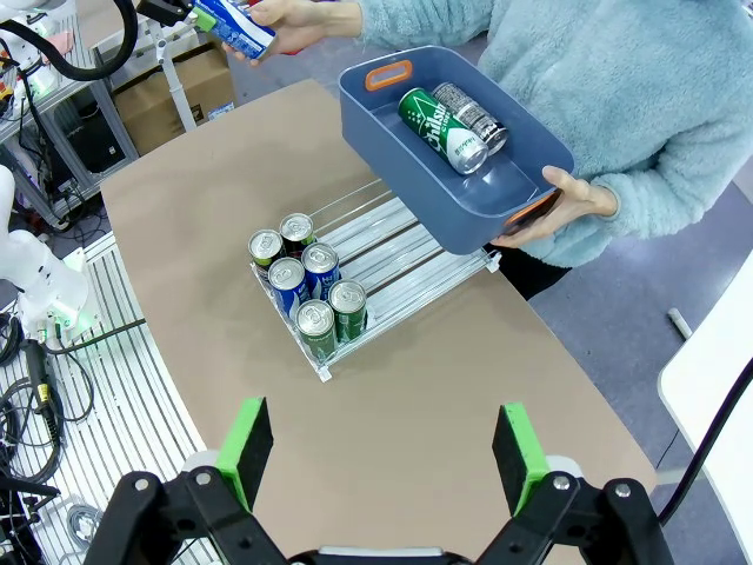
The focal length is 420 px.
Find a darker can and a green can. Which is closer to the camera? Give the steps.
Darker can: at (297, 228), depth ~ 63.6 cm
Green can: at (427, 117), depth ~ 51.7 cm
Depths: 51.7 < 63.6
Closer to the camera: green can
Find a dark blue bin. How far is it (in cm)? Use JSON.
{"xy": [464, 211], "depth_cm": 42.9}
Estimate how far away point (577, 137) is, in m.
0.545
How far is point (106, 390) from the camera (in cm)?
76.0
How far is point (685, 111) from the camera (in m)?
0.411
